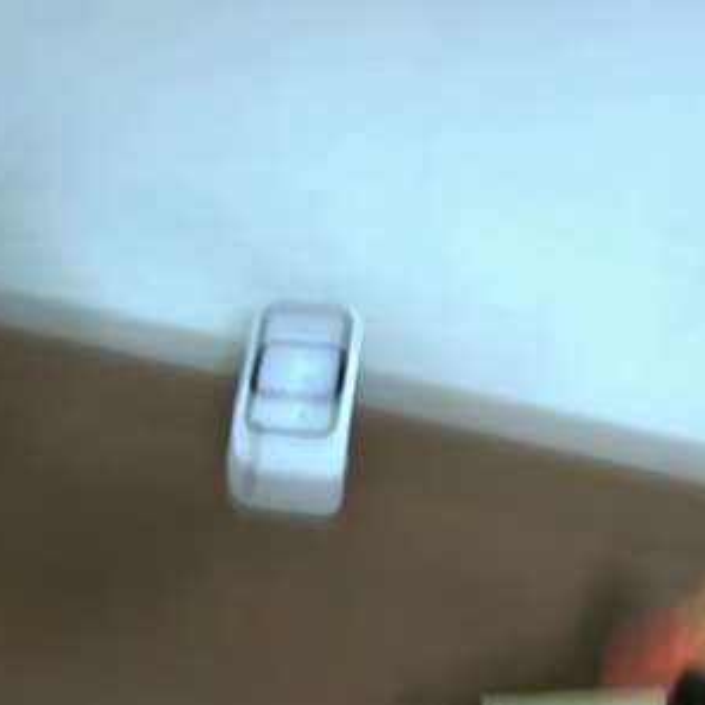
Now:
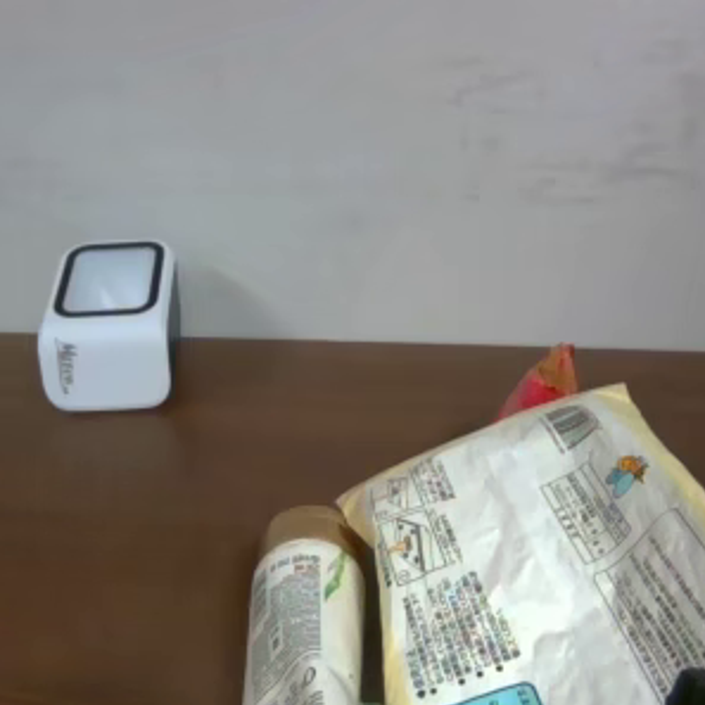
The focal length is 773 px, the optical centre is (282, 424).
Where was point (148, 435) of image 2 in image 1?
[316, 547]
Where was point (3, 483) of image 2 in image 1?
[196, 589]
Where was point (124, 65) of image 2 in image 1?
[332, 175]
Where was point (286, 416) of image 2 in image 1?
[442, 546]
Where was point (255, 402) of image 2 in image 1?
[415, 519]
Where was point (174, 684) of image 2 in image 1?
out of view
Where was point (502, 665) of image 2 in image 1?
out of view
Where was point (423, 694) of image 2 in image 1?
out of view
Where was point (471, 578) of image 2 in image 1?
out of view
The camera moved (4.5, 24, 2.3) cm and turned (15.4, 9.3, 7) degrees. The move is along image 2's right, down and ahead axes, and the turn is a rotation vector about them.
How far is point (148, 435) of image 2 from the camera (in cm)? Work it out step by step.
Same point in image 1: (316, 547)
Lens distortion: small
Without the rotation = (316, 547) rotated by (-15.4, -9.3, -7) degrees = (217, 779)
Disparity in y = 779 - 435 = 344 px
Pixels from centre = 779 - 424 = 355 px
Depth = (focal length · move down - pixels from centre · move ahead) / disparity = (773 · 24 - 355 · 2.3) / 344 = (18552 - 816.5) / 344 = 17735.5 / 344 = 51.6 cm
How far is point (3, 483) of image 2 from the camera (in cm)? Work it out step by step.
Same point in image 1: (196, 589)
Lens distortion: small
Without the rotation = (196, 589) rotated by (-15.4, -9.3, -7) degrees = (87, 855)
Disparity in y = 855 - 483 = 372 px
Pixels from centre = 855 - 424 = 431 px
Depth = (focal length · move down - pixels from centre · move ahead) / disparity = (773 · 24 - 431 · 2.3) / 372 = (18552 - 991.3) / 372 = 17560.7 / 372 = 47.2 cm
